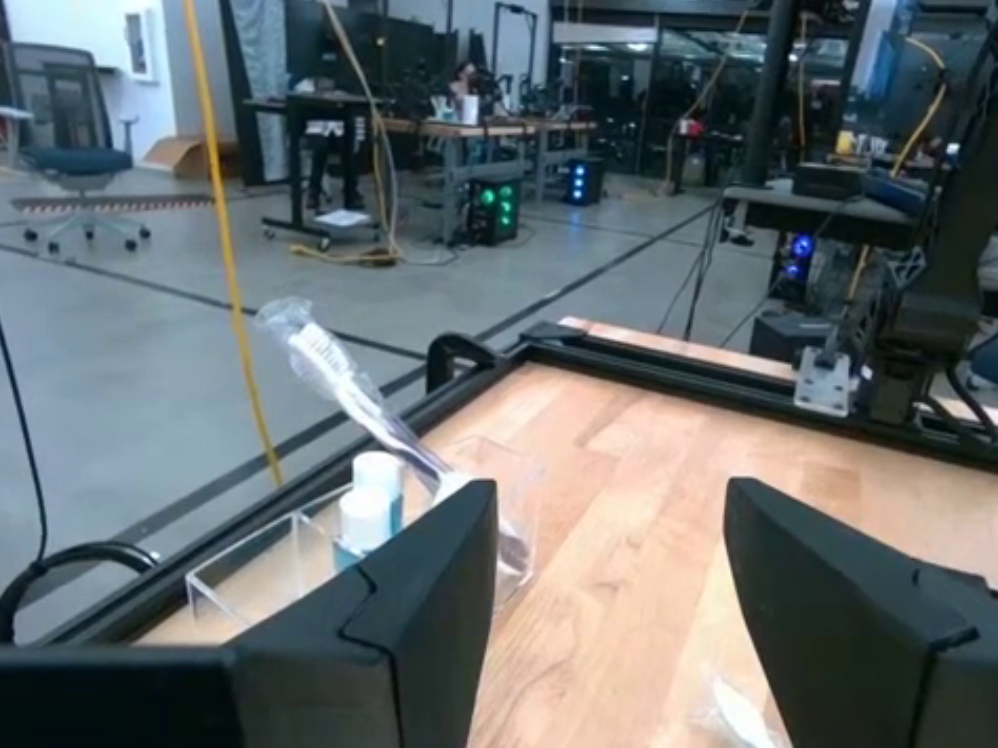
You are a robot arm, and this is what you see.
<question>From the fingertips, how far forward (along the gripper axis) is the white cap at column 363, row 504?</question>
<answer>Roughly 18.7 cm.</answer>
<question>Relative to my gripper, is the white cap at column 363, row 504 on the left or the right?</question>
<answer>Left.</answer>
